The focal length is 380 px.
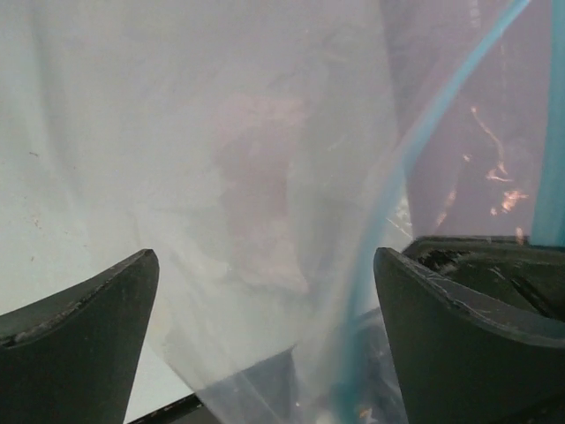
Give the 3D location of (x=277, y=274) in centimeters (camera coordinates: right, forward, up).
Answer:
(-0.6, 45.9, -7.5)

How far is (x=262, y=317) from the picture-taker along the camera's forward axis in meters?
0.440

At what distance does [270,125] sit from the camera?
0.472 m

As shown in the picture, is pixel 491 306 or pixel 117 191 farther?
pixel 117 191

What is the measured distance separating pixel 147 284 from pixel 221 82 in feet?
1.115

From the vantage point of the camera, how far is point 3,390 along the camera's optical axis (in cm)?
6.2

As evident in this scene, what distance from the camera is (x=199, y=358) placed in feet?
1.262

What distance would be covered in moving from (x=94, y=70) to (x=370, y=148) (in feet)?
1.338

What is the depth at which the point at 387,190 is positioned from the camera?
0.624m

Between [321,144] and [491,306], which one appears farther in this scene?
[321,144]

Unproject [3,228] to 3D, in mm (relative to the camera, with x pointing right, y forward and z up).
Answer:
(-215, 283, -13)

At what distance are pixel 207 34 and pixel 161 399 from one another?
385 mm

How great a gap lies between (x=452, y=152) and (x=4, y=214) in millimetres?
646

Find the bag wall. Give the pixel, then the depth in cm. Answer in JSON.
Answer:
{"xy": [246, 212], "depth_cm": 43.7}

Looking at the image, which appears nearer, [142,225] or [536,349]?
[536,349]

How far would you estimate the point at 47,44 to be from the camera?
313 millimetres

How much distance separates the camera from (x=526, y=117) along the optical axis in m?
0.584

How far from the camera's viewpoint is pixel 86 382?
9.0 cm

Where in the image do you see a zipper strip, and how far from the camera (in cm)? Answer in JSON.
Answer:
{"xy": [396, 194], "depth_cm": 64.2}
